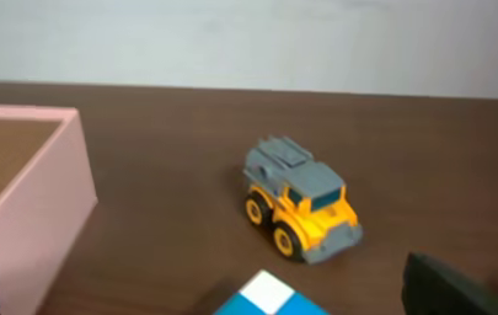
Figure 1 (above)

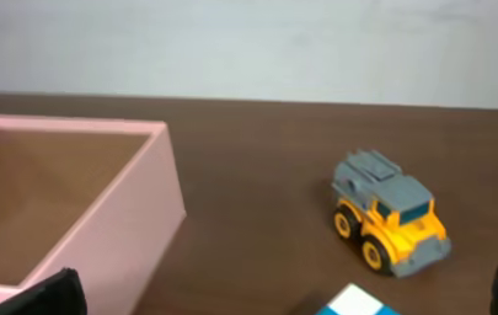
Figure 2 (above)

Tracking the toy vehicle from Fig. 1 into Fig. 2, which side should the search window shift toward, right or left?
right

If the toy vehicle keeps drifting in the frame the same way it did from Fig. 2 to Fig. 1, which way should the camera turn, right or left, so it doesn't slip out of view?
left

